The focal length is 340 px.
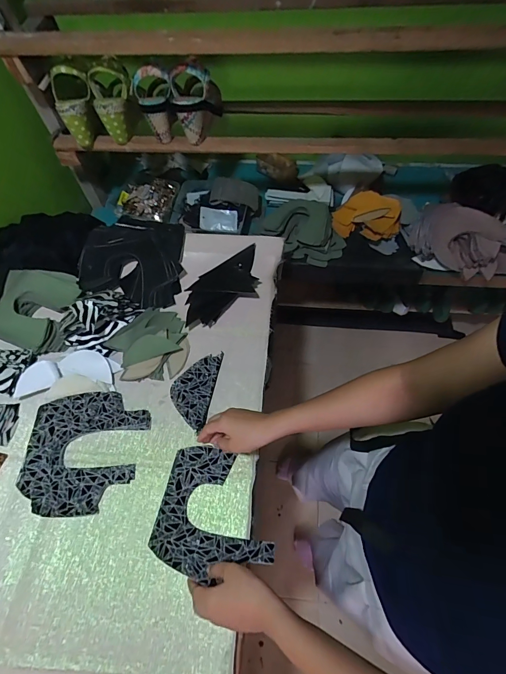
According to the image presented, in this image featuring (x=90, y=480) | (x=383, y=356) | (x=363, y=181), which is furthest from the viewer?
(x=383, y=356)

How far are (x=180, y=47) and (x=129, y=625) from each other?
0.942 metres

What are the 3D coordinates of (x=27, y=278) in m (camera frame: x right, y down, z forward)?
(-0.456, -0.118, 0.697)

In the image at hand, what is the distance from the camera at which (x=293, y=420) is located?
1.577 ft

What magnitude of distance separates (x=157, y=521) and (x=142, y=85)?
957 mm

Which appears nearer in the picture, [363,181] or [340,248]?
[340,248]

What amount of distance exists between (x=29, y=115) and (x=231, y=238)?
0.573m

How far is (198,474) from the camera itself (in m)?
0.561

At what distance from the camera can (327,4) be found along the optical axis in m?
0.682

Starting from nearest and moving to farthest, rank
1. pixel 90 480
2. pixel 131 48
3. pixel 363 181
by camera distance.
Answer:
1. pixel 90 480
2. pixel 131 48
3. pixel 363 181

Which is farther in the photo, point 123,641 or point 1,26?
point 1,26

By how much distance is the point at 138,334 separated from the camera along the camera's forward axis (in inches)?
25.38

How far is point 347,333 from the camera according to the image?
1.532m

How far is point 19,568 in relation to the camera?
509 mm

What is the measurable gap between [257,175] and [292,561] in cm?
126.5

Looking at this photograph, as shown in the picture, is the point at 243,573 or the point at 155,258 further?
the point at 155,258

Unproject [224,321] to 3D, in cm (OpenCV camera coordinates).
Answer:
(-5.8, -3.1, 70.5)

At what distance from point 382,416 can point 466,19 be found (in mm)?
761

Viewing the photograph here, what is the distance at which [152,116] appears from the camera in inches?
28.84

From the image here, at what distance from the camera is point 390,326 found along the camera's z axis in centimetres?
150.2

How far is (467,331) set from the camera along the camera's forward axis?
1523 mm

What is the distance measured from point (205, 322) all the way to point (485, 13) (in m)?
0.773

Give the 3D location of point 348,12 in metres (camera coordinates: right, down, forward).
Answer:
(0.187, -0.634, 0.673)
